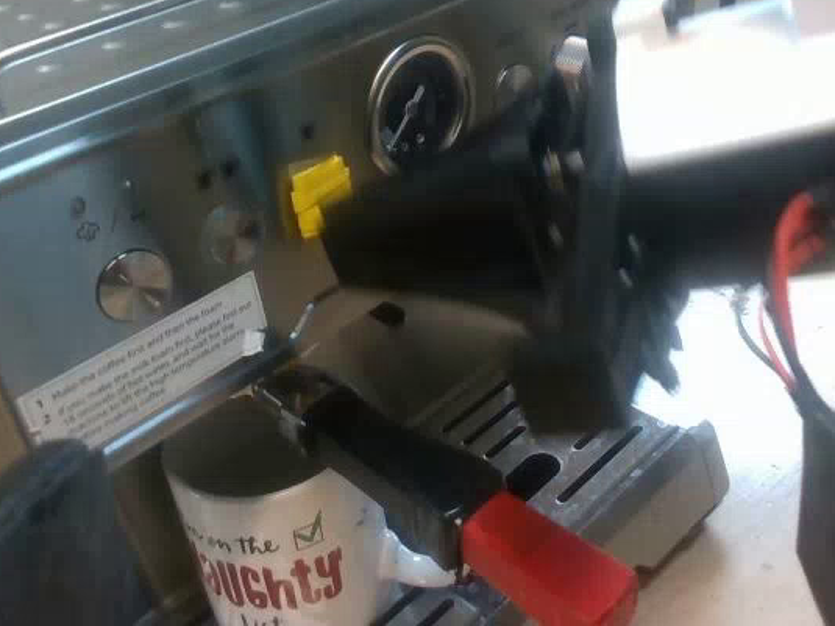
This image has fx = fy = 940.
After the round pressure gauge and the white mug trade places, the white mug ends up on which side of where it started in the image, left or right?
right
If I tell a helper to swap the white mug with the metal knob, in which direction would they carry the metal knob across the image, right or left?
right
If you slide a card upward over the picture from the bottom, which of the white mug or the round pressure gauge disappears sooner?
the white mug
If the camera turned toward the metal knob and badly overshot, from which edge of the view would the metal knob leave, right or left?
right
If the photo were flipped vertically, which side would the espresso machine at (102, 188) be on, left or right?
left
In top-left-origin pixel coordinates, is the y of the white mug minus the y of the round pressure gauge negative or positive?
positive
